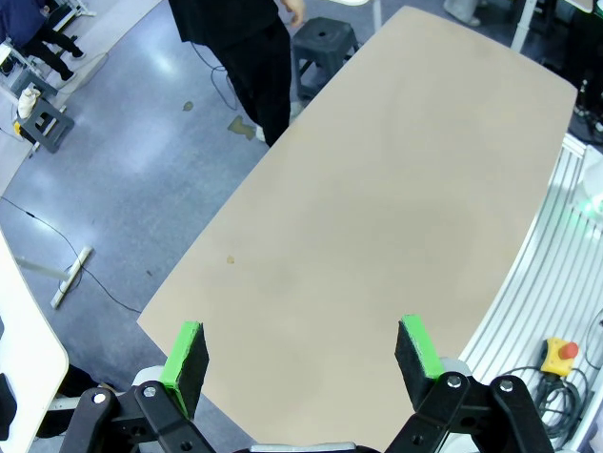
<question>How far is point [232, 99] from point [86, 134], in m?</question>
<answer>Roughly 1.33 m</answer>
<question>Am I right that point [86, 134] is closer to the camera than point [125, 206], or not? True or false?</question>
<answer>False</answer>
<question>Does the camera see point [77, 320] at a greater distance than point [9, 225]? True or false?</question>
<answer>False</answer>
<question>Is point [34, 169] in excess of 4.6 m from the lens? True or false?</question>
<answer>False</answer>
<question>Point [278, 163] and point [232, 99]: which one is nearer to the camera?</question>
<answer>Point [278, 163]</answer>
<question>If you stretched a string from point [125, 206] straight to point [34, 169], how long would it be, in m?</question>
<answer>Roughly 1.40 m</answer>
<question>What is the distance between point [9, 225] and point [77, 320], measured point to point, in m?</question>
<answer>Roughly 1.41 m</answer>
